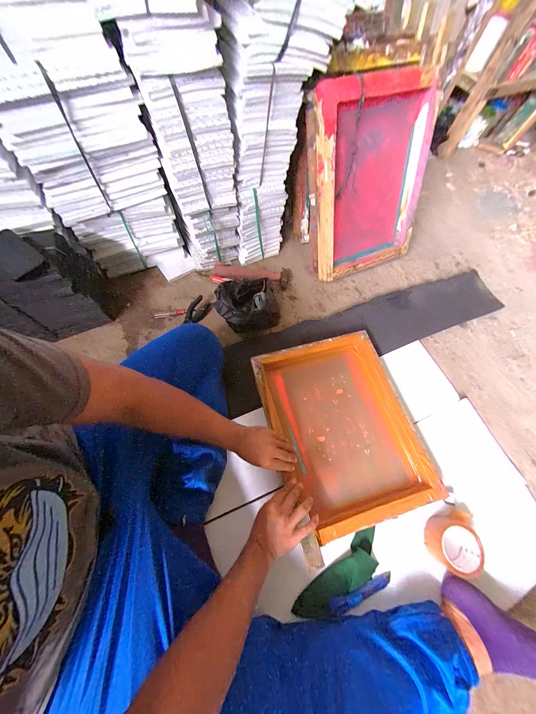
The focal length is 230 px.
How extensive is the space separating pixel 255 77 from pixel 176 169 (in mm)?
241

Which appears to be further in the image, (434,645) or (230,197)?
(230,197)

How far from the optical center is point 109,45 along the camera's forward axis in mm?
408

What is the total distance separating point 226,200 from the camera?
0.643 metres

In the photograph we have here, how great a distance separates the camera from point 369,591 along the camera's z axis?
48.0 cm

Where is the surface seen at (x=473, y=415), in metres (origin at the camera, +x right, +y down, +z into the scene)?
(0.571, 0.164, 0.641)

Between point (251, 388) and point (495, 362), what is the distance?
772mm

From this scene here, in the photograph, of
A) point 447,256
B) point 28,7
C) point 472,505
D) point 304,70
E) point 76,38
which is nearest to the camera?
point 28,7

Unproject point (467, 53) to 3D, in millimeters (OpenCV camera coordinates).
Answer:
(734, -1121, 849)

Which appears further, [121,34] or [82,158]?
[82,158]

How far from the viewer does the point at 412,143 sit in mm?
665

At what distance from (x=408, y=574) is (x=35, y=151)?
3.904 feet

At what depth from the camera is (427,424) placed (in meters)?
0.636

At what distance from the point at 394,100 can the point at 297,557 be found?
1.096 metres

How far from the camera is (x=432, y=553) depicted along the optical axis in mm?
517

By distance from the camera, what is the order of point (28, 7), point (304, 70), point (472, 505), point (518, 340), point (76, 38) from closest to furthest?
1. point (28, 7)
2. point (76, 38)
3. point (304, 70)
4. point (472, 505)
5. point (518, 340)

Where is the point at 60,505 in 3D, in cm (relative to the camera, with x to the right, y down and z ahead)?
(-26.7, 19.1, 29.7)

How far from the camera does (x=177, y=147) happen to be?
0.509 metres

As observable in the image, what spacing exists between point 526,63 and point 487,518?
5.081 feet

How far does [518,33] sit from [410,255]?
2.429 ft

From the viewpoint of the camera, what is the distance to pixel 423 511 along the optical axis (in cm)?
55.6

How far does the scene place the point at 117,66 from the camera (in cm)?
43.3

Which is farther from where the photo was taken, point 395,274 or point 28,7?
point 395,274
